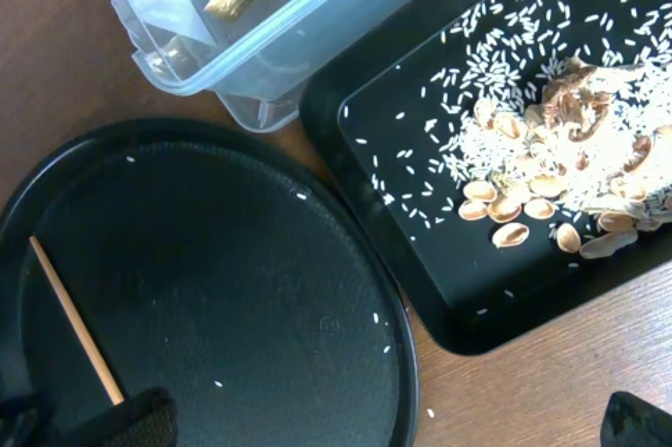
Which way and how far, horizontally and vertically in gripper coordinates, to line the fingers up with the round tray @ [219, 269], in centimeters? 12.4 centimeters left, 8.0 centimeters down
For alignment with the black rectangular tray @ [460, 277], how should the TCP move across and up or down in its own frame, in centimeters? 4.7 centimeters right, 6.8 centimeters down
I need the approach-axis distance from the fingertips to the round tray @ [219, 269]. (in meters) approx. 0.221 meters
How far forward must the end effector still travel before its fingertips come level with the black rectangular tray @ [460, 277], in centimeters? approx. 18.8 centimeters
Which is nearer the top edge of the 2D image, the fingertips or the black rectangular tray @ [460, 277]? the black rectangular tray @ [460, 277]
